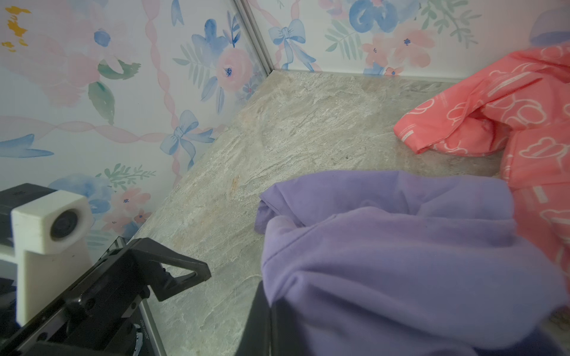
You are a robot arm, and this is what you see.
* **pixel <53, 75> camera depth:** 40 cm
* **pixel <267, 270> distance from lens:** 10 cm
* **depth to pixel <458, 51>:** 37 cm
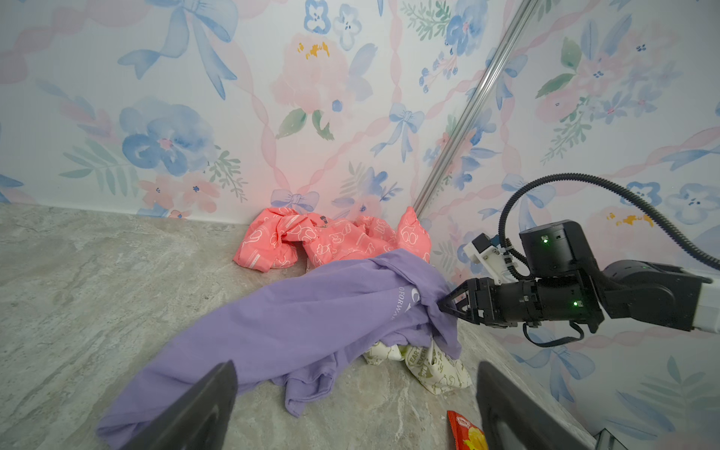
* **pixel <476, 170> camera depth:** 86 cm
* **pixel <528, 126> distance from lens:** 75 cm
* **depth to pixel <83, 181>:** 45 cm
